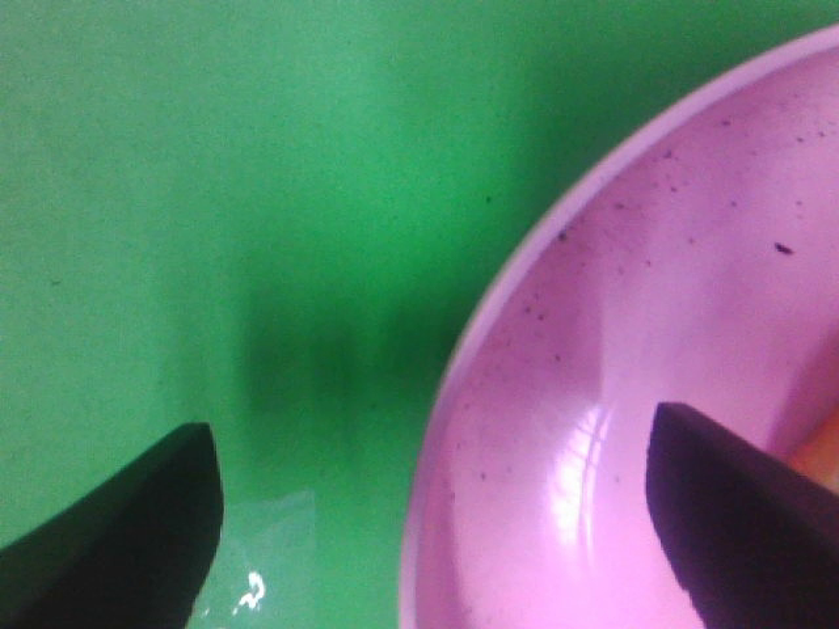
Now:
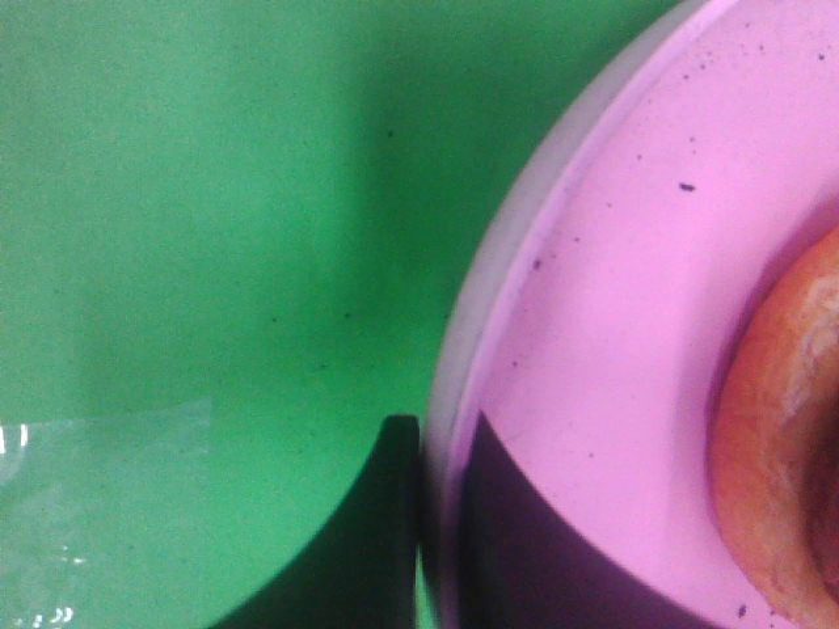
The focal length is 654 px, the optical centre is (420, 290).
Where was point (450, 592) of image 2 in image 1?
on the gripper
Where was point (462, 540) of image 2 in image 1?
on the gripper
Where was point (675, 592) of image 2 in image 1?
out of view
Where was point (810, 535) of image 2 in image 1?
out of view
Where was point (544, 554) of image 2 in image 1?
on the gripper
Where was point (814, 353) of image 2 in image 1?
out of view
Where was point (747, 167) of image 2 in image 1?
out of view
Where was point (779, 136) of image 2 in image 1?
out of view
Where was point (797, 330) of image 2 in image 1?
out of view
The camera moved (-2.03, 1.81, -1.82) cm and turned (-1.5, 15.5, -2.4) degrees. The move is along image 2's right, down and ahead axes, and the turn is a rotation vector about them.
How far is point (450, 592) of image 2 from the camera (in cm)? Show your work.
In image 1: it moves with the camera, so can't triangulate
Estimated depth ≈ 8.6 cm
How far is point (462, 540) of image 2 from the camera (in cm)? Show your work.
In image 1: it moves with the camera, so can't triangulate
Estimated depth ≈ 8.2 cm
